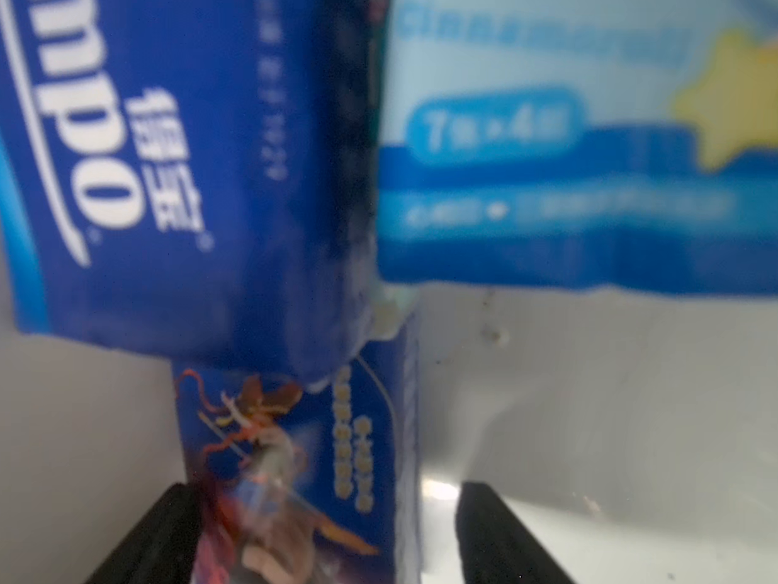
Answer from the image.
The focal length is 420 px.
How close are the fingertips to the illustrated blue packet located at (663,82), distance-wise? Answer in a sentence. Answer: The Euclidean distance from the gripper fingertips to the illustrated blue packet located at (663,82) is 93 mm.
